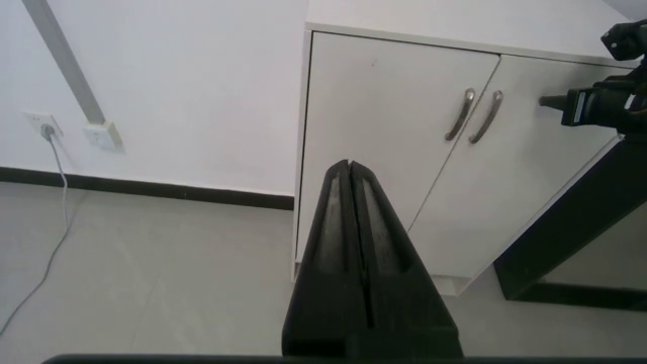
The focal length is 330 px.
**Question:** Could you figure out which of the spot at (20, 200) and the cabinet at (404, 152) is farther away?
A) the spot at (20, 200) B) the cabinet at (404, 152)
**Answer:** A)

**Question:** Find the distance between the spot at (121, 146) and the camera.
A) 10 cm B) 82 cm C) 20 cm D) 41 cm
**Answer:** B)

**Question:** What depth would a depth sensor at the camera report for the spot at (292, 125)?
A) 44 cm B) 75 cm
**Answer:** B)

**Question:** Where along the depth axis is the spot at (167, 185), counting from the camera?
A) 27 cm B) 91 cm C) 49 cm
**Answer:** B)

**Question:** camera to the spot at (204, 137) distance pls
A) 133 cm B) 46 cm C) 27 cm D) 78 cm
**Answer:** D)

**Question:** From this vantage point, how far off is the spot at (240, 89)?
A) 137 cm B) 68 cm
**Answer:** B)

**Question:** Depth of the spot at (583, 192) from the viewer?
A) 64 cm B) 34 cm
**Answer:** A)

